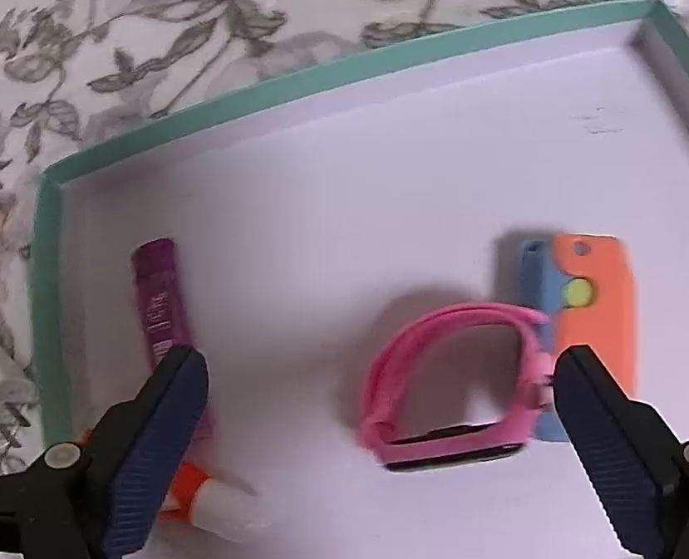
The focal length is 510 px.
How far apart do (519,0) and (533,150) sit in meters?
0.09

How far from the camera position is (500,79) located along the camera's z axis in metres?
0.20

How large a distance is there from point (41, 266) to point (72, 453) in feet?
0.47

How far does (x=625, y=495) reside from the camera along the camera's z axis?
74 mm

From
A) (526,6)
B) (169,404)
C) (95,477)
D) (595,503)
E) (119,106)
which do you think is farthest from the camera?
(119,106)

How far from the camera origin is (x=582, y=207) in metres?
0.18

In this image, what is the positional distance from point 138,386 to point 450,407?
4.76 inches

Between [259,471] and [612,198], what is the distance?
170 millimetres

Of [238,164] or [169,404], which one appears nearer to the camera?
[169,404]

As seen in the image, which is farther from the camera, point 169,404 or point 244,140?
point 244,140

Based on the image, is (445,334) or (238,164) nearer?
(445,334)

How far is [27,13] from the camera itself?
11.05 inches

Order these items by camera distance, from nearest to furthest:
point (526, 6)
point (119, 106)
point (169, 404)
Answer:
point (169, 404), point (526, 6), point (119, 106)

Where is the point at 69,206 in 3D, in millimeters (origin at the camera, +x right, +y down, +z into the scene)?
(-127, -30, 210)

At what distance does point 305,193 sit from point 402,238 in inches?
1.72

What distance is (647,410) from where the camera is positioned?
0.08m

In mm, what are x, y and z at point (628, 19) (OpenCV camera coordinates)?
(128, -114, 181)

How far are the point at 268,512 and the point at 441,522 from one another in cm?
6.1

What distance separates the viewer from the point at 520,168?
190 mm

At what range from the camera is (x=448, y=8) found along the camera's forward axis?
220 mm

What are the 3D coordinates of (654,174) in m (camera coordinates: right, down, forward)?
(0.128, -0.040, 0.179)

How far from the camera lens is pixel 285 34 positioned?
23.0 centimetres

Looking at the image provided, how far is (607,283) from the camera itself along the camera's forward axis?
0.498 ft
